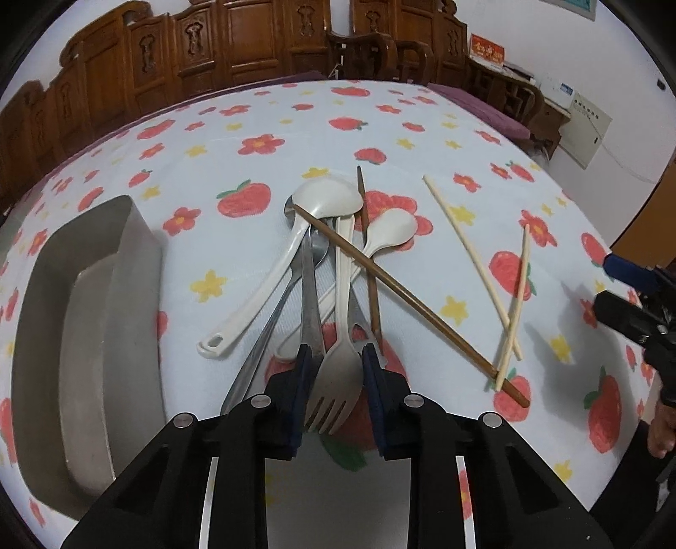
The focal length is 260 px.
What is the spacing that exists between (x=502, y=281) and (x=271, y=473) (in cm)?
20.6

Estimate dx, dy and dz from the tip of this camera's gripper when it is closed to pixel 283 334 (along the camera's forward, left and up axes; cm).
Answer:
(1.7, 3.1, 0.7)

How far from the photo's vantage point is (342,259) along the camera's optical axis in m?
0.166

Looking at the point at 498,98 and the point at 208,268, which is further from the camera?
the point at 498,98

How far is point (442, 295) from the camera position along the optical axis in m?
0.168

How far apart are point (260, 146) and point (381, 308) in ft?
0.774

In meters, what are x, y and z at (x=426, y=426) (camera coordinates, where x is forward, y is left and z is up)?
(0.065, -0.026, -0.041)

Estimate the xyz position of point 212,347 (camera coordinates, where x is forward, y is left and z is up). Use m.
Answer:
(0.135, 0.072, -0.035)

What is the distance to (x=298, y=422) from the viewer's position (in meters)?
0.074

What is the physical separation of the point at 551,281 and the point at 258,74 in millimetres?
1210

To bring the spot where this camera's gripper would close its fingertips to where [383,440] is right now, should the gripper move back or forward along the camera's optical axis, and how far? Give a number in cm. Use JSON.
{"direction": "back", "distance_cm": 6.4}

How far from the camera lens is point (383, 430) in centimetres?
7.0

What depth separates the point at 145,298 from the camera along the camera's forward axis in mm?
133

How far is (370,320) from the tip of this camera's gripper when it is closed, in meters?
0.035

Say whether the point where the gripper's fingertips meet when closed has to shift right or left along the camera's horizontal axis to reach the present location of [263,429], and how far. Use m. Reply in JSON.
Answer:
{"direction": "left", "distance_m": 0.022}

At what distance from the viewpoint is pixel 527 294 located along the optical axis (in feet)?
0.569

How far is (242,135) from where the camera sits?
28.0cm

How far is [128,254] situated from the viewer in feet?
0.382

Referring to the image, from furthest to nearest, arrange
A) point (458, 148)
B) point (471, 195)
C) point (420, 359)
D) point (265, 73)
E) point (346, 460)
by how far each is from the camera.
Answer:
point (265, 73) → point (458, 148) → point (471, 195) → point (420, 359) → point (346, 460)

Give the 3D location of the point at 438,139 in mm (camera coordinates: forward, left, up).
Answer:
(307, -143, 210)

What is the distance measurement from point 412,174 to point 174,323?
9.94 inches

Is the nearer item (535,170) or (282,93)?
(535,170)

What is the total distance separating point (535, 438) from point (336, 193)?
0.228 m

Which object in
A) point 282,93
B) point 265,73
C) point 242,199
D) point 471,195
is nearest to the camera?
point 242,199

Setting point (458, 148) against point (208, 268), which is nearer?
point (208, 268)

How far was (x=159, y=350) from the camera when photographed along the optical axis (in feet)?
0.439

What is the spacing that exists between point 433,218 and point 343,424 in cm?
17.6
